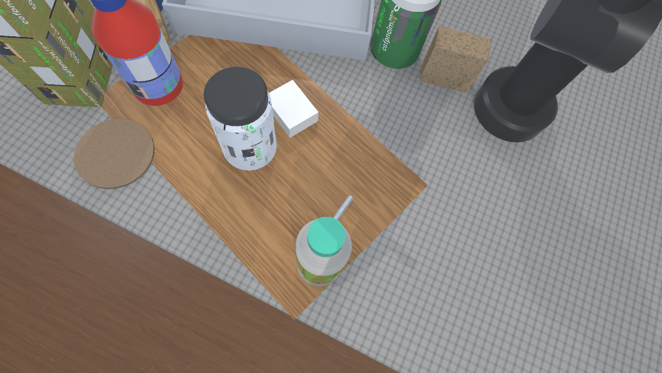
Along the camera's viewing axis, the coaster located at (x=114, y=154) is 17.8 inches out.
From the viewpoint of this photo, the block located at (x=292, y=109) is 18.5 inches away.
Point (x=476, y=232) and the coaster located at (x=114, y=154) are 16.6 inches apart.
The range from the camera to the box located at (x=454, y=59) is 18.5 inches.
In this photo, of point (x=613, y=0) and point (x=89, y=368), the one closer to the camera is point (x=613, y=0).
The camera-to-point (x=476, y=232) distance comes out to 17.9 inches.
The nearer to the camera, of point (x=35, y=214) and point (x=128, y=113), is point (x=128, y=113).
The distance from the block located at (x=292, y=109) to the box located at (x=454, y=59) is 7.9 inches.
